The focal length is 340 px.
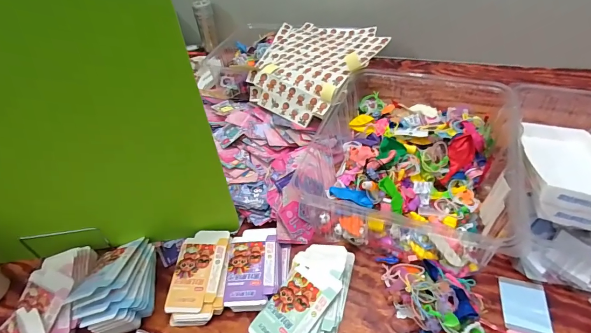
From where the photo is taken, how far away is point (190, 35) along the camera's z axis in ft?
4.350

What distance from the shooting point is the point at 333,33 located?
3.512 feet

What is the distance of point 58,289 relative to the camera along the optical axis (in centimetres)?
55.4

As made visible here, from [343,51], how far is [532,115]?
0.495 m

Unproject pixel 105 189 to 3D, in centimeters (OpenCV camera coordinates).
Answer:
(-37.4, 4.5, 65.5)

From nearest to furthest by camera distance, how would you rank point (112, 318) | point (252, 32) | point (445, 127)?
1. point (112, 318)
2. point (445, 127)
3. point (252, 32)

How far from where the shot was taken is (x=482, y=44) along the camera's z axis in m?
1.774

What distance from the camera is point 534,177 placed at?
1.812 ft

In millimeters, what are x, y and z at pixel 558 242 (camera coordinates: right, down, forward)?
(445, 128, 591)

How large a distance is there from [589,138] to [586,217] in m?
0.313

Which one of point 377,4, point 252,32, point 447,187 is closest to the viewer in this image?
point 447,187

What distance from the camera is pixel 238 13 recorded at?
132.9 cm

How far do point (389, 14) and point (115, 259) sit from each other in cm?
198.6

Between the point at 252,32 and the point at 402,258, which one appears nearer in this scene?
the point at 402,258

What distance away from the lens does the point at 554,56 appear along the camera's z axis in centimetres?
150.6

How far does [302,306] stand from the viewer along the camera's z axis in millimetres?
535

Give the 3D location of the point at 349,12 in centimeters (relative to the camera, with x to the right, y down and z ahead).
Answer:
(32.8, -93.9, 205.3)

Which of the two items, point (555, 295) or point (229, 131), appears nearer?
point (555, 295)

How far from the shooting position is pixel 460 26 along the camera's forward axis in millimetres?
1816

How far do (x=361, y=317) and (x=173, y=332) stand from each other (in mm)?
307

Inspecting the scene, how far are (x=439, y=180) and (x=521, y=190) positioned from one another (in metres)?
0.171

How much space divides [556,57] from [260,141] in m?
1.467

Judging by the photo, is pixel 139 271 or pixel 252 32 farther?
pixel 252 32
